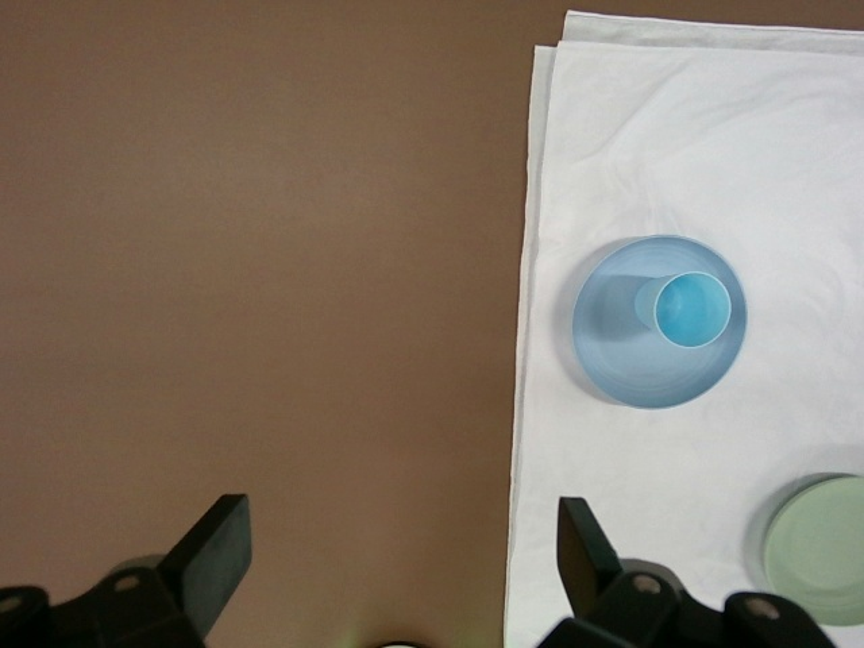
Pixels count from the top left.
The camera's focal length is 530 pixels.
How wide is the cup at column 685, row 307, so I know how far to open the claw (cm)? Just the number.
9.3
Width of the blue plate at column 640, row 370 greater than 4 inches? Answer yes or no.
yes
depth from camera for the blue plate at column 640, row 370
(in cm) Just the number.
60.0
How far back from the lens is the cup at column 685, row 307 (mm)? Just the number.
560
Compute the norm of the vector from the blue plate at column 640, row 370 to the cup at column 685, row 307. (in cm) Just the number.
8.8
